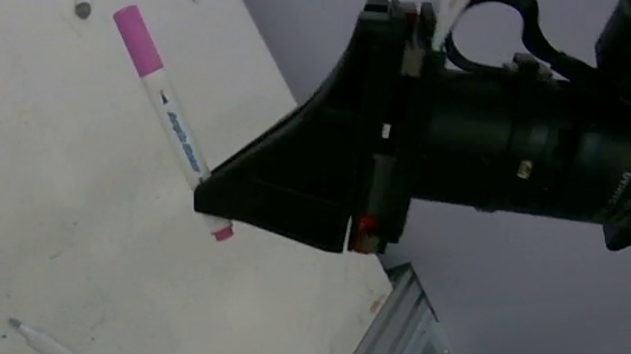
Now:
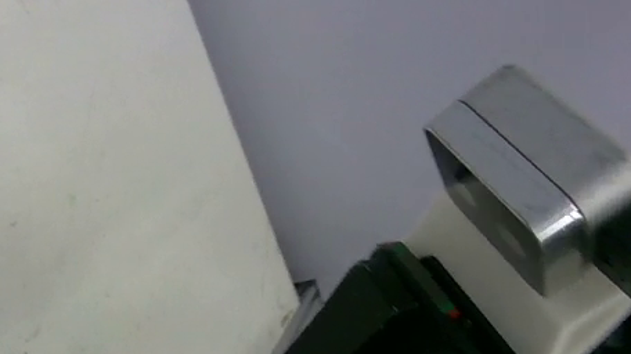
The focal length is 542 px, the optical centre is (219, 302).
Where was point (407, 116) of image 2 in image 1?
hidden
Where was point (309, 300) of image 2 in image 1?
[403, 286]
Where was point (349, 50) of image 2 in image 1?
hidden
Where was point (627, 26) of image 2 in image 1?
out of view
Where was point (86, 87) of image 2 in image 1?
[141, 95]
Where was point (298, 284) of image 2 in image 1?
[390, 270]
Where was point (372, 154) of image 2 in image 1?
hidden
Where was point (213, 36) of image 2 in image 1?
[274, 31]
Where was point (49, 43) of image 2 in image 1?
[101, 60]
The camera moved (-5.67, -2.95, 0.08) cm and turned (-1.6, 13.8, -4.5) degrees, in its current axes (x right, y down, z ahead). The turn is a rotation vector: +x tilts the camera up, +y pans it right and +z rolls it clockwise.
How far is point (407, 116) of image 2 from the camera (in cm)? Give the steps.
Same point in image 1: hidden, so can't triangulate
Estimated depth ≈ 61.7 cm
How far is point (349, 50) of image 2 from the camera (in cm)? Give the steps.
Same point in image 1: hidden, so can't triangulate
Estimated depth ≈ 60.4 cm
